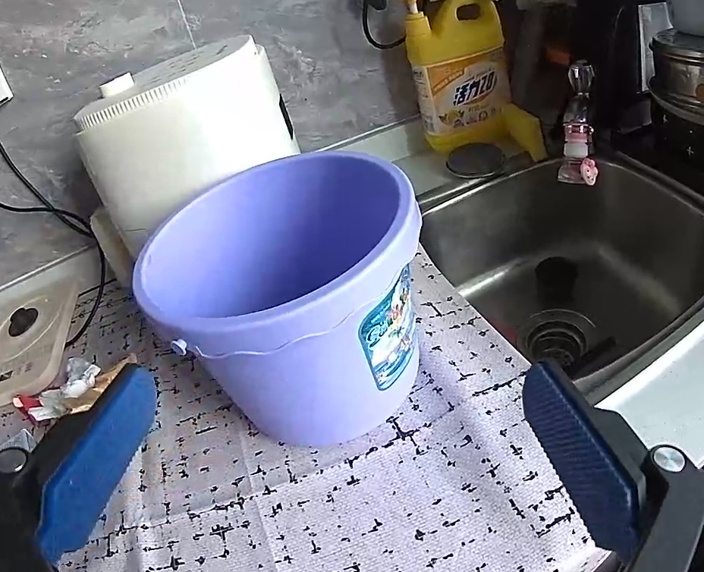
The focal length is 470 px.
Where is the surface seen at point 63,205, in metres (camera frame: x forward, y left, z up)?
(0.573, 0.416, 0.105)

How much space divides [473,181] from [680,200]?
275 millimetres

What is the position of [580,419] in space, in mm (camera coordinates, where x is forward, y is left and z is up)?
(86, -47, -29)

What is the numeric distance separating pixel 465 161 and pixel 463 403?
376 millimetres

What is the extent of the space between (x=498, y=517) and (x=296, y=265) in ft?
0.887

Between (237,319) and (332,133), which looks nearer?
(237,319)

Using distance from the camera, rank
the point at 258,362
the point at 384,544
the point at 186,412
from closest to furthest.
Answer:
the point at 258,362 < the point at 384,544 < the point at 186,412

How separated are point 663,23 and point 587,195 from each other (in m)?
0.292

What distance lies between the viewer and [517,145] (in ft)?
2.028

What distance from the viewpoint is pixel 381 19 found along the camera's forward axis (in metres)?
0.568

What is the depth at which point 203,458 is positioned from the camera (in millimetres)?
365

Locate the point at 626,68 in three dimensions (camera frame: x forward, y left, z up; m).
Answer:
(0.514, -0.387, 0.288)

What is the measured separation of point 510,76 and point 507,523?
0.595m

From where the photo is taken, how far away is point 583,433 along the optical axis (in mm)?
84

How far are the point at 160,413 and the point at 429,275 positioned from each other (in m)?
0.306

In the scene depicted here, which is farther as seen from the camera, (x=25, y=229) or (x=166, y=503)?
(x=25, y=229)

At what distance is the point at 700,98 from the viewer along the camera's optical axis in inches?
14.96

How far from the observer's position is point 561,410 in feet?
0.309

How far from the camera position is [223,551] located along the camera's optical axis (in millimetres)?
296

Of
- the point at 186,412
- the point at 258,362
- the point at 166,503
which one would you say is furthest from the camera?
the point at 186,412

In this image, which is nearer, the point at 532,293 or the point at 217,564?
the point at 217,564

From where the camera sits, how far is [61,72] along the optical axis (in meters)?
0.473

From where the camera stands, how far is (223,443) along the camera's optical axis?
1.226ft
